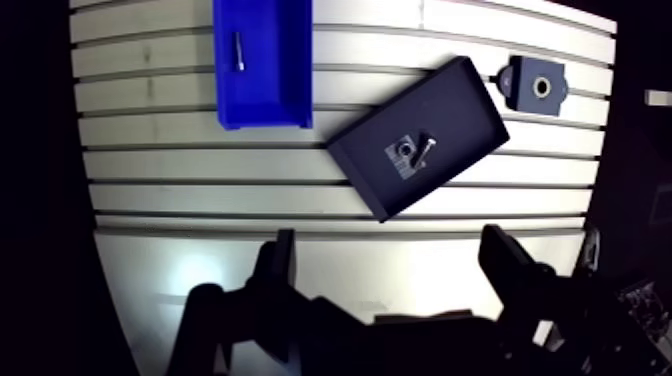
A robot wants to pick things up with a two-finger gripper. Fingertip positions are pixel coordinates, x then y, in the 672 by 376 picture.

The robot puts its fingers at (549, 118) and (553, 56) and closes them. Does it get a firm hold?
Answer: Yes

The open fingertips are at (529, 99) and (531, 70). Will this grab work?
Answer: No

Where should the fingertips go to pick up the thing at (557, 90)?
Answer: [[530, 117], [537, 53]]

